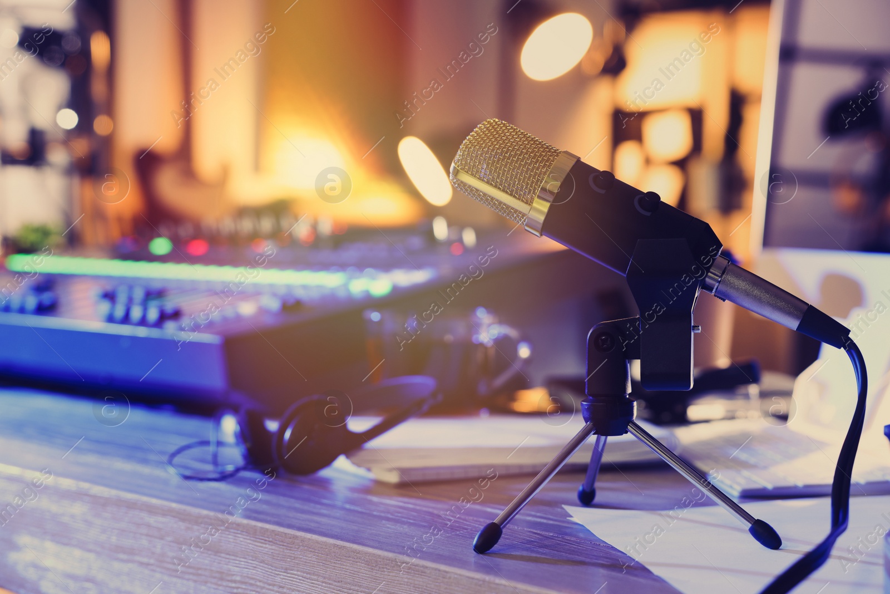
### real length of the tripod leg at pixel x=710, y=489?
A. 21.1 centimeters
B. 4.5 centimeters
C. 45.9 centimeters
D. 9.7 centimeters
D

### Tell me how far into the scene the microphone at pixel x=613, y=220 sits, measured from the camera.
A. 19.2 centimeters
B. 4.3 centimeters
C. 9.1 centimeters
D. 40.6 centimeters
D

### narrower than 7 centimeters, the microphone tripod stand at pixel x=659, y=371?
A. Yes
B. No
B

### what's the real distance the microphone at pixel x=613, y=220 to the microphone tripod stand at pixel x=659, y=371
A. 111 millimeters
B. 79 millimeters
B

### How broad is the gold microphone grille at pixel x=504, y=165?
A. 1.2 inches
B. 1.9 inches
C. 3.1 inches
B

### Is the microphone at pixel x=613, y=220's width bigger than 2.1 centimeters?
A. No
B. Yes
B

